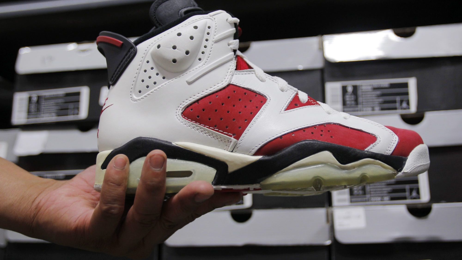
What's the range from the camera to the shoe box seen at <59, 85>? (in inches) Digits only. 20.2
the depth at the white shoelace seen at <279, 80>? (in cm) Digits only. 32.6
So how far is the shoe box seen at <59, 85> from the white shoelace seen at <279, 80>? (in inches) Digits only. 13.9
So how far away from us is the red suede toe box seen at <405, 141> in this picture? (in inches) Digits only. 12.1
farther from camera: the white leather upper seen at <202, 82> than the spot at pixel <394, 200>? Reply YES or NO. NO
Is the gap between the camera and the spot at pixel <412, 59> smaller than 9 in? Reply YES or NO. NO
